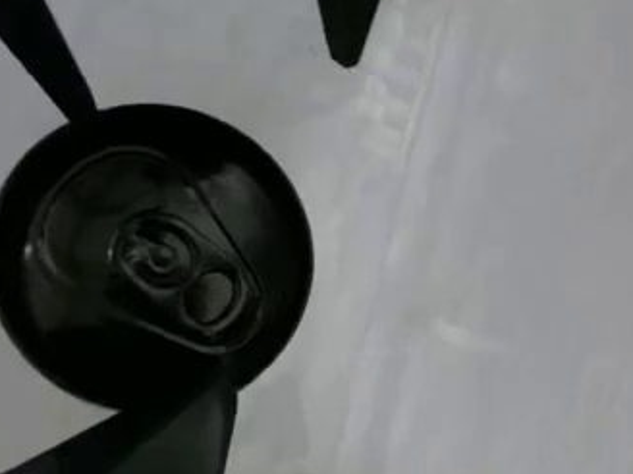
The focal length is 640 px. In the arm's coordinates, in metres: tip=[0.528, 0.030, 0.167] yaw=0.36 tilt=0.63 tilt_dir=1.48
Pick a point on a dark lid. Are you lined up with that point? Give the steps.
Dark lid: pixel (149, 257)
Going straight down, the gripper lands at: (281, 418)
Gap right in the image ≈ -0.049 m
Gap up in the image ≈ 0.024 m
Image right, in the arm's axes = (cos(yaw), sin(yaw)) = (cos(0.36), sin(0.36)) = (0.936, 0.352)
Image up, in the arm's axes = (-sin(yaw), cos(yaw)) = (-0.352, 0.936)
Move = gap right · image right + gap up · image up = -0.049 · (0.936, 0.352) + 0.024 · (-0.352, 0.936) = (-0.054, 0.005) m
New position = tip + move = (0.528, 0.030) + (-0.054, 0.005) = (0.474, 0.035) m
Length of the move = √((-0.054)² + 0.005²) = 0.054 m
Lined up (within 0.02 m)? 0.054 ≥ 0.02, so no
